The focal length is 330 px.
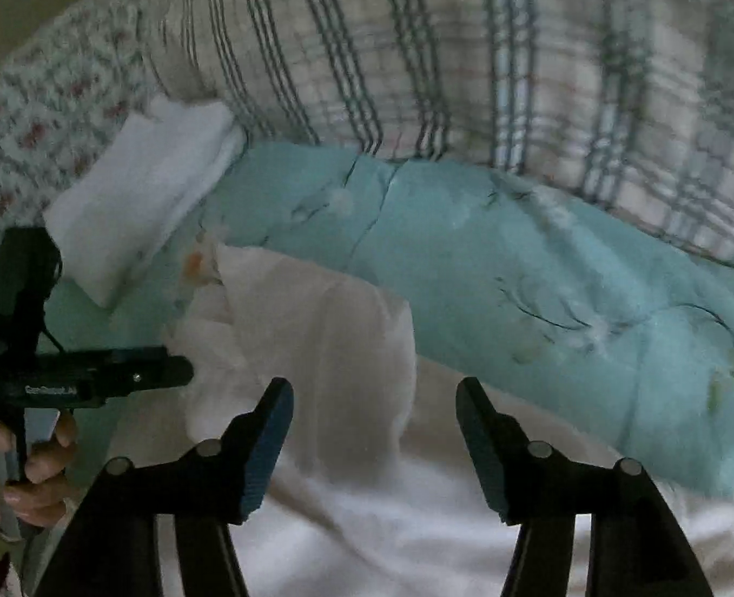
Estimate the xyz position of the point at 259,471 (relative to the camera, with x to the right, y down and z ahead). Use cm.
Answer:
(-2.8, 4.6, 7.7)

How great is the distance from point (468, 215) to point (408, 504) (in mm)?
198

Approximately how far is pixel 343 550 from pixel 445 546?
0.05 metres

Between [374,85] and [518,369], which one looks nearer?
[518,369]

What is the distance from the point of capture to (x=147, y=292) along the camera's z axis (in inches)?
12.10

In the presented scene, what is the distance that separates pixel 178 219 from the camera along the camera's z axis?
13.93 inches

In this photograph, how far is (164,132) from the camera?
14.29 inches

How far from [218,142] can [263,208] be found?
14.9 centimetres

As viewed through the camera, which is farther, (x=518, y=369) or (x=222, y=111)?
(x=222, y=111)

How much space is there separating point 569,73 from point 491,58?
0.05 meters

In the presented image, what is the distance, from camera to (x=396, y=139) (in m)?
0.28

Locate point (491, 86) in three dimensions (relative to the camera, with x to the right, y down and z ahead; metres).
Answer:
(0.086, -0.148, 0.187)

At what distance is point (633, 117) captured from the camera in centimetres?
13.9

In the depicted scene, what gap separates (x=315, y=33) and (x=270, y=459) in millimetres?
312

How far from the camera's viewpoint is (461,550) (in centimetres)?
11.4

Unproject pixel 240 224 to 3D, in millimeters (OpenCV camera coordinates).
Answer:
(-128, -75, 315)

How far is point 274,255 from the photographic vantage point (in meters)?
0.23

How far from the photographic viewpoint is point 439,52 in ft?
0.62

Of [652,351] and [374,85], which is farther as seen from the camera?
[374,85]

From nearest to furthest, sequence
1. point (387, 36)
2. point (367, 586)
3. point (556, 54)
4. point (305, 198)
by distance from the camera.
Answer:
point (367, 586)
point (556, 54)
point (387, 36)
point (305, 198)

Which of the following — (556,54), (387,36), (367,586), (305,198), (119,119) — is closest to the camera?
(367,586)

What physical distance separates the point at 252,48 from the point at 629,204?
0.37 metres

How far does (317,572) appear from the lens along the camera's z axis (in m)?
0.12
